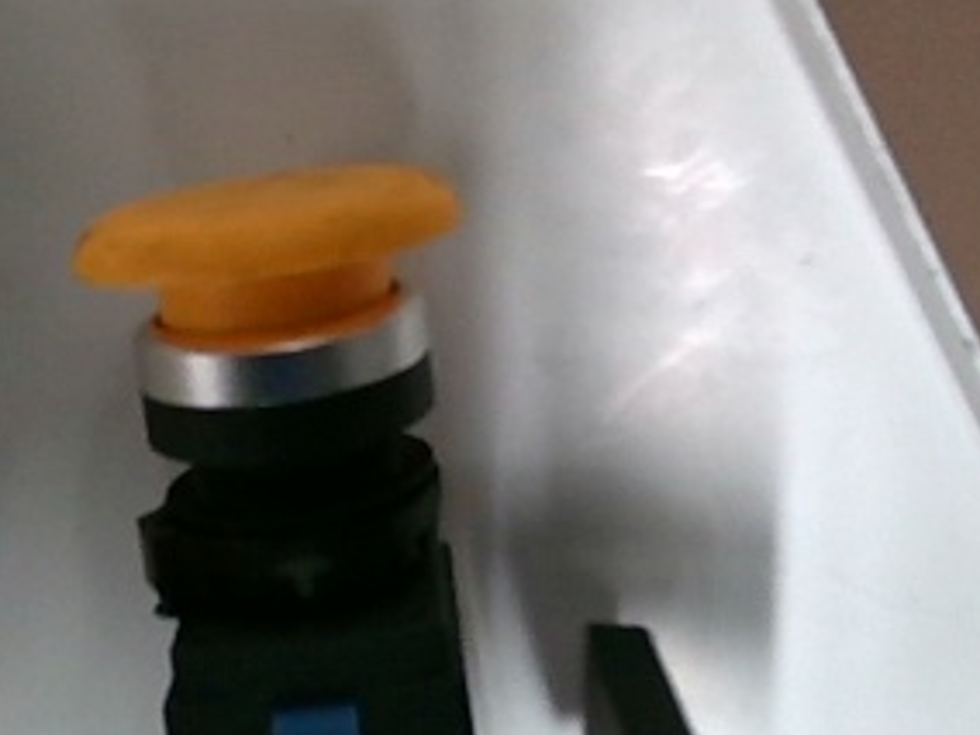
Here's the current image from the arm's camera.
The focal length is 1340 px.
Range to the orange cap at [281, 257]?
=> Somewhere near 5.0in.
